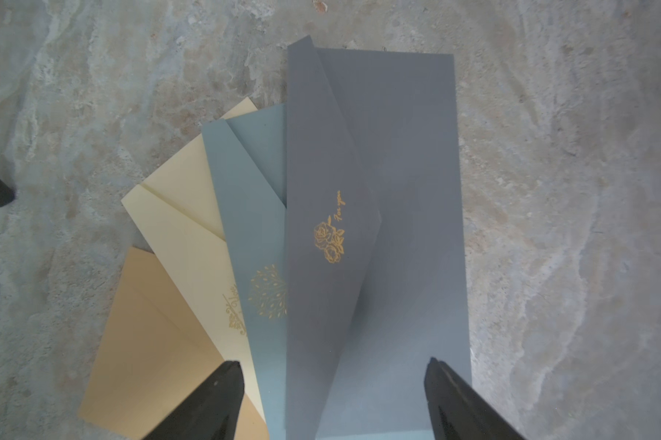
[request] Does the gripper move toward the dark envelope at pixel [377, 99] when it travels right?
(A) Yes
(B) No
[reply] (A) Yes
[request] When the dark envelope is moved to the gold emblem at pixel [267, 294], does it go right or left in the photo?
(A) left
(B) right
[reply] (A) left
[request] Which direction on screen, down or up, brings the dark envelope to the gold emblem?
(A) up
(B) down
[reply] (B) down
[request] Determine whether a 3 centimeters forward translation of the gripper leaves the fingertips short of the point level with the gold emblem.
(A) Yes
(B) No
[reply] (A) Yes
